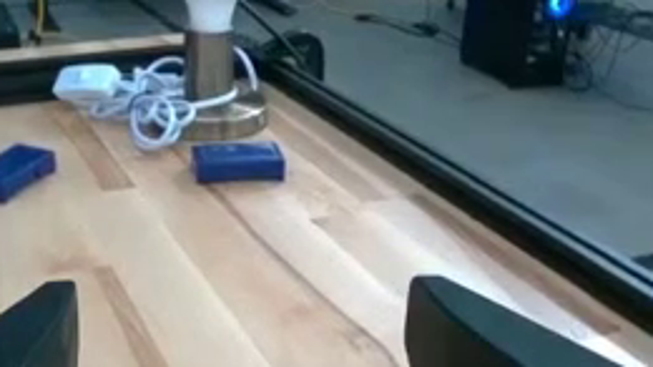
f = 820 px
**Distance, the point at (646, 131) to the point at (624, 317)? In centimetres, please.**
Roughly 290.0 cm

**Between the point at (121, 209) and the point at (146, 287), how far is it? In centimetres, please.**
Roughly 9.6 cm

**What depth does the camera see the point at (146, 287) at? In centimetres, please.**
Roughly 43.6 cm

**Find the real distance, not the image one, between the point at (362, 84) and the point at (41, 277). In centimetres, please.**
Roughly 311.0 cm

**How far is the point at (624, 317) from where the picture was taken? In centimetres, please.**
Roughly 45.1 cm

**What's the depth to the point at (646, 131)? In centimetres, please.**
Roughly 317.0 cm

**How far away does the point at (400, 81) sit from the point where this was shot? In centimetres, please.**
Roughly 356.2 cm

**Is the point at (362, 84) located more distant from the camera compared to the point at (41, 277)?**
Yes

